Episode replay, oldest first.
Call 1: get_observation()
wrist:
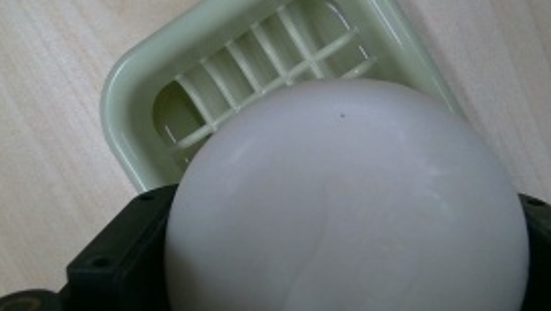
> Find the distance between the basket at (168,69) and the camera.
The depth is 12.1 cm.
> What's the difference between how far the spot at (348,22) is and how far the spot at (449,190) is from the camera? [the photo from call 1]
The spot at (348,22) is farther by 5.2 cm.
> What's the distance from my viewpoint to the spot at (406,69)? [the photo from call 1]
It's about 11.4 cm away.
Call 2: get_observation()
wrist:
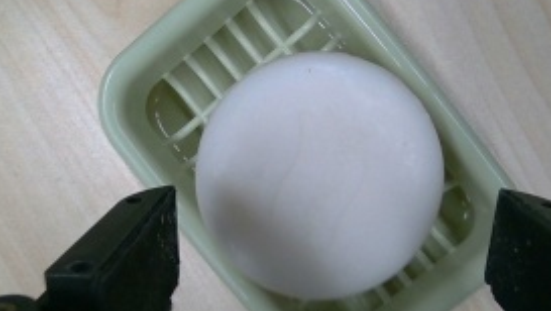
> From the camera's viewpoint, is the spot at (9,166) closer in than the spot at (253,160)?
no
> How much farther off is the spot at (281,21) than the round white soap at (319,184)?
About 3.1 cm.
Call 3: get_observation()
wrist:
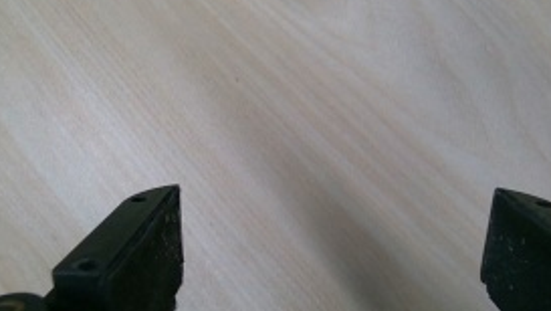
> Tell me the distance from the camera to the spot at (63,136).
It's about 17.5 cm away.
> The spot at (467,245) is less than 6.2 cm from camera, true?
no
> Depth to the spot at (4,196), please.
Roughly 17.6 cm.
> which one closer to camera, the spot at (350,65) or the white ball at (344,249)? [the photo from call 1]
The white ball at (344,249), it seems.
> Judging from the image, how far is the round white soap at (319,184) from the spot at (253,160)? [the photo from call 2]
They're about 1.8 cm apart.
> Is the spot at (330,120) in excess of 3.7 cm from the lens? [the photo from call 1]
yes
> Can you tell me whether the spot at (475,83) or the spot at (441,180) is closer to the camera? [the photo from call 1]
The spot at (441,180) is nearer the lens.
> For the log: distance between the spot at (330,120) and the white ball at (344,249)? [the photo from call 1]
That's roughly 2.0 cm.
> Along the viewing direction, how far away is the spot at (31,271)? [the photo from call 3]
The depth is 17.2 cm.
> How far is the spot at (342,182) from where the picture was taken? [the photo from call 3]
It's about 15.8 cm away.
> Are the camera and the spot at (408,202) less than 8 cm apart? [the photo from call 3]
no
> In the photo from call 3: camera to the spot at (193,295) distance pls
Its depth is about 16.2 cm.
